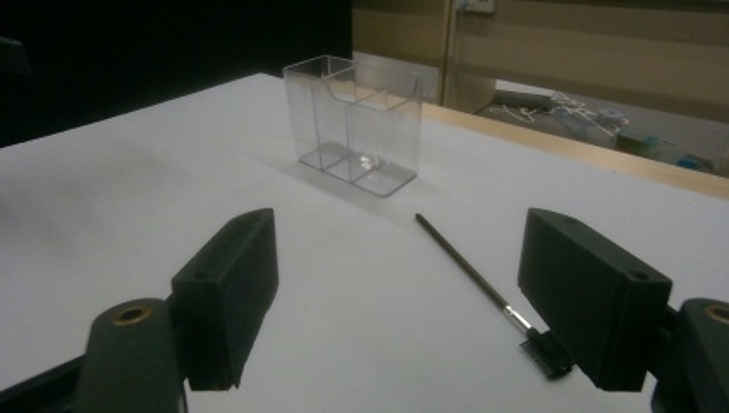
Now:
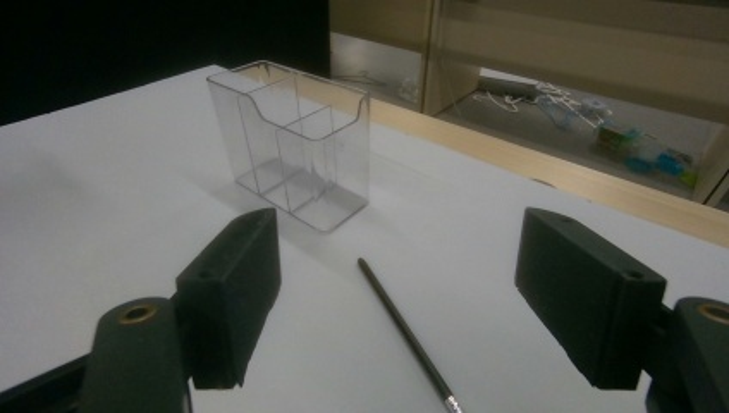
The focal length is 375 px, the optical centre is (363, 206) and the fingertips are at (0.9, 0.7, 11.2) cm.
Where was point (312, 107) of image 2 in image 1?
[368, 93]
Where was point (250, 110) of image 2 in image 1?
[322, 92]
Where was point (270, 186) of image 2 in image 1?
[331, 163]
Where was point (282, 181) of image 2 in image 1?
[342, 158]
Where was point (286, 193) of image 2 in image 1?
[347, 167]
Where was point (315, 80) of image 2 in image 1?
[373, 68]
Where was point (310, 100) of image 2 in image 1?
[365, 88]
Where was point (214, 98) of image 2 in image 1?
[287, 87]
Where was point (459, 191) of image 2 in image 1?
[498, 166]
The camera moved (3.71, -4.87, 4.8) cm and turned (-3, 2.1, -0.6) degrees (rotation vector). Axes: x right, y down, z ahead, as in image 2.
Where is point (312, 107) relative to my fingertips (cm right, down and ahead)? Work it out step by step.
In image 1: (368, 93)
Lens distortion: small
With the camera's turn undone = (368, 93) rotated by (3, -2.1, 0.6) degrees = (356, 71)
Disparity in x = 356 - 312 = 44 px
Pixels from centre = 356 - 363 = -7 px
Depth = (focal length · move right - pixels from centre · move ahead) / disparity = (375 · 3.71 - (-7) · 4.8) / 44 = (1391.25 - (-33.6)) / 44 = 1424.85 / 44 = 32.4 cm
Right of the camera = (x - centre x) · depth / focal length = (312 - 363) · 32.4 / 375 = -4.4 cm
Down from the camera = (y - centre y) · depth / focal length = (107 - 206) · 32.4 / 375 = -8.6 cm
From the fingertips = (right, down, depth) - fingertips = (-4.4, -8.6, 32.4) - (0.9, 0.7, 11.2) = (-5.3, -9.3, 21.2) cm
Between the fingers? no
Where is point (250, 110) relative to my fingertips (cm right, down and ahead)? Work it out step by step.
In image 1: (322, 92)
Lens distortion: small
With the camera's turn undone = (322, 92) rotated by (3, -2.1, 0.6) degrees = (309, 69)
Disparity in x = 309 - 250 = 59 px
Pixels from centre = 309 - 363 = -54 px
Depth = (focal length · move right - pixels from centre · move ahead) / disparity = (375 · 3.71 - (-54) · 4.8) / 59 = (1391.25 - (-259.2)) / 59 = 1650.45 / 59 = 28.0 cm
Right of the camera = (x - centre x) · depth / focal length = (250 - 363) · 28.0 / 375 = -8.4 cm
Down from the camera = (y - centre y) · depth / focal length = (110 - 206) · 28.0 / 375 = -7.2 cm
From the fingertips = (right, down, depth) - fingertips = (-8.4, -7.2, 28.0) - (0.9, 0.7, 11.2) = (-9.3, -7.9, 16.8) cm
Between the fingers? no
